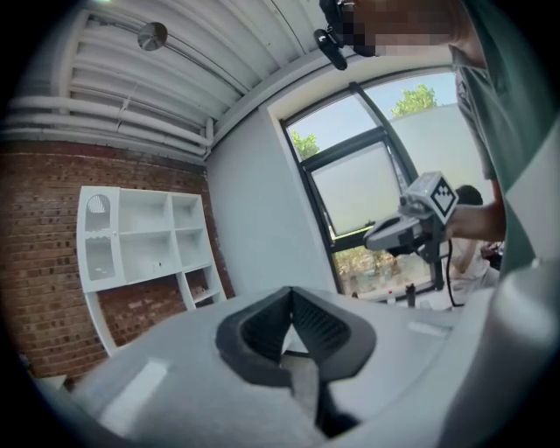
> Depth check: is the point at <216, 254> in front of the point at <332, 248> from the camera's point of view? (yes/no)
no
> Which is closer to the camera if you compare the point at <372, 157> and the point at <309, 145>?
the point at <372, 157>
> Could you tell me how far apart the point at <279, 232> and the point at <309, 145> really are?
roughly 0.972 meters
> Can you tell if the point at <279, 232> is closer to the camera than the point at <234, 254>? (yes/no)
yes
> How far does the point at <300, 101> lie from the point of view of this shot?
roughly 1.116 meters
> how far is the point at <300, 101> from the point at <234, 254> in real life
roughly 1.811 meters
